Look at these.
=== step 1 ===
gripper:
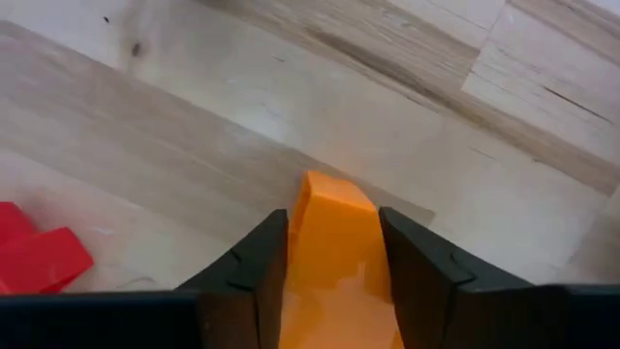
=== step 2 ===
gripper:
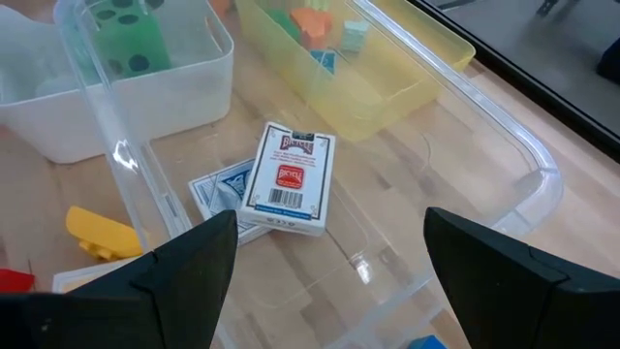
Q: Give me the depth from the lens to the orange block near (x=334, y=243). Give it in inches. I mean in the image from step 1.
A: 3.5 inches.
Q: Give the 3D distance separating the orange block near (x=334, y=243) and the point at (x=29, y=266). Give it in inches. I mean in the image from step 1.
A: 3.9 inches.
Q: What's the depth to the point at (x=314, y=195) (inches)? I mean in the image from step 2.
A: 10.0 inches.
